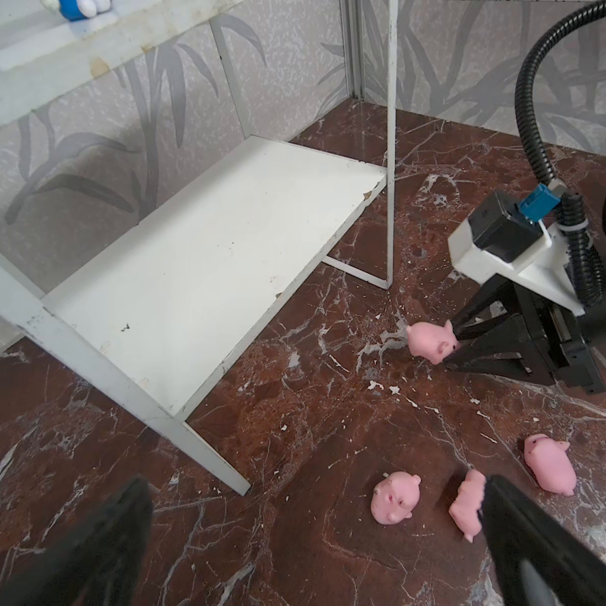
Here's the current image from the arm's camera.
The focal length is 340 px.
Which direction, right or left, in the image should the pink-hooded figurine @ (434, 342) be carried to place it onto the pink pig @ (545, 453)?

right

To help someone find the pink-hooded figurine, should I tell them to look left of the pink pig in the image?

yes

